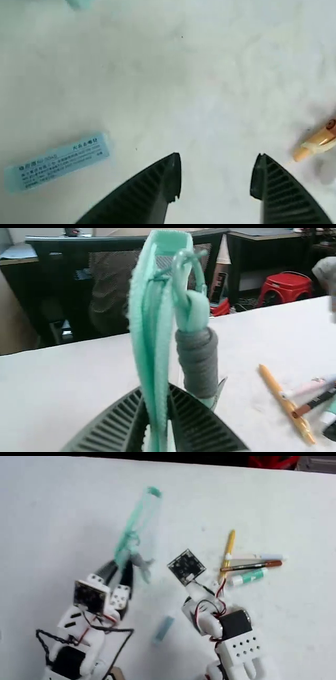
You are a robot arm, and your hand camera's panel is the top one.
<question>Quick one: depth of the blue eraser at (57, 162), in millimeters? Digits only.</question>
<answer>176</answer>
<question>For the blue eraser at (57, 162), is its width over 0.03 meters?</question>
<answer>No.</answer>
